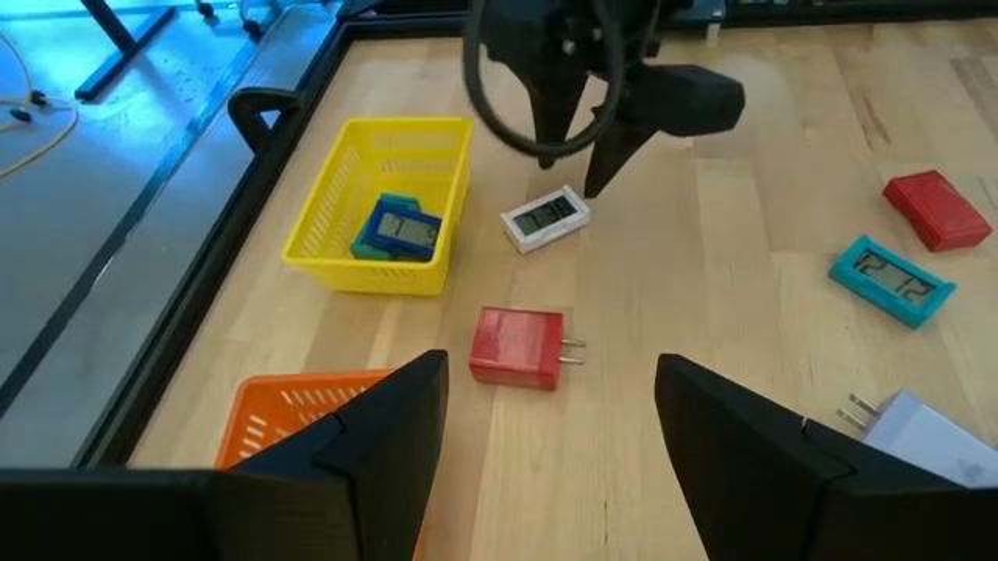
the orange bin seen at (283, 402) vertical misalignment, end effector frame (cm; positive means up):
-11.5
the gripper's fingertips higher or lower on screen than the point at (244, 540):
higher
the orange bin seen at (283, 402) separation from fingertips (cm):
24.7
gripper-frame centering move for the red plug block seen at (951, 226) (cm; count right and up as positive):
[29.9, -2.4]
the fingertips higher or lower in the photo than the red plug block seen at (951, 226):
lower
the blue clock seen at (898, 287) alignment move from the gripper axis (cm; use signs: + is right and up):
[24.9, -5.7]
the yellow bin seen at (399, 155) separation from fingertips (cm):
37.2
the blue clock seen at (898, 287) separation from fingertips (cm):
33.2
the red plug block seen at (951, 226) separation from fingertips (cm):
38.6
